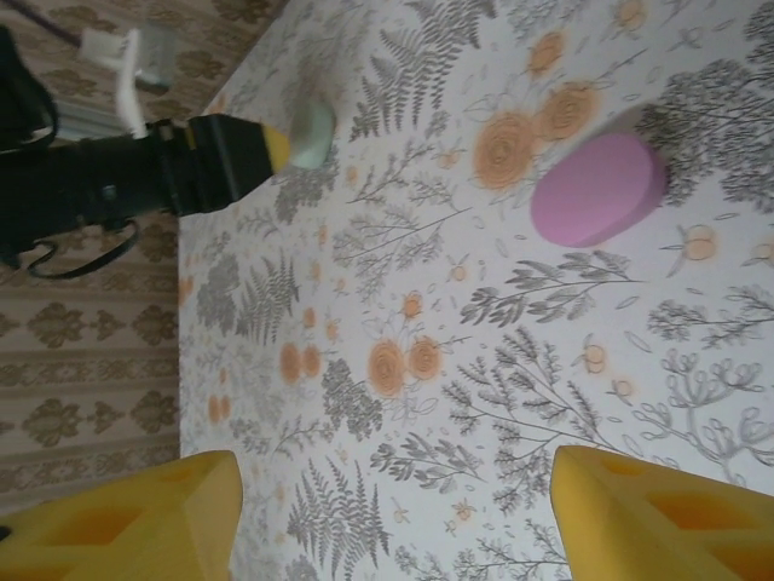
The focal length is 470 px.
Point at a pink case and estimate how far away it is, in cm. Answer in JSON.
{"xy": [599, 187], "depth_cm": 20.8}
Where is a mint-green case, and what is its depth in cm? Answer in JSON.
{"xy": [312, 134], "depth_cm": 40.7}
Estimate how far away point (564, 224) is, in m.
0.221
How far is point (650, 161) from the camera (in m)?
0.193
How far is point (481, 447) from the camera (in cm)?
28.2
